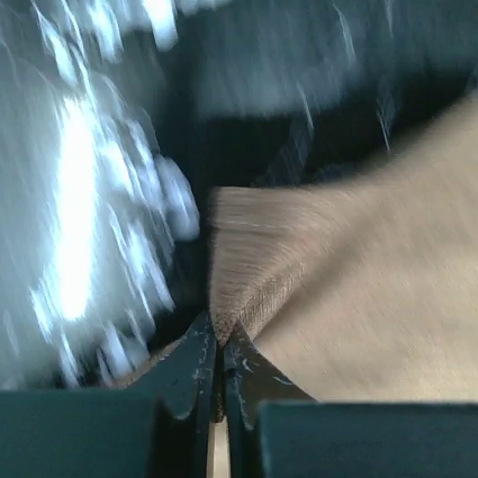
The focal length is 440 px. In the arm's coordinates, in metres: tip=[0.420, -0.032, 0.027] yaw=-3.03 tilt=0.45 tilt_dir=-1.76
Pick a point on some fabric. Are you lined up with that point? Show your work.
Fabric: pixel (423, 279)
Going straight down, the gripper lands at: (218, 304)
Error right in the image ≈ 0.077 m
Error up in the image ≈ 0.008 m
Image right, in the arm's axes = (cos(yaw), sin(yaw)) = (cos(-3.03), sin(-3.03)) = (-0.994, -0.111)
Image up, in the arm's axes = (-sin(yaw), cos(yaw)) = (0.111, -0.994)
Move = error right * image right + error up * image up = 0.077 * (-0.994, -0.111) + 0.008 * (0.111, -0.994) = (-0.076, -0.016) m
Goal = tip + move = (0.420, -0.032) + (-0.076, -0.016) = (0.344, -0.048) m
Length of the move = sqrt((-0.076)^2 + (-0.016)^2) = 0.078 m
Lined up (within 0.02 m)? 0.078 >= 0.02, so no
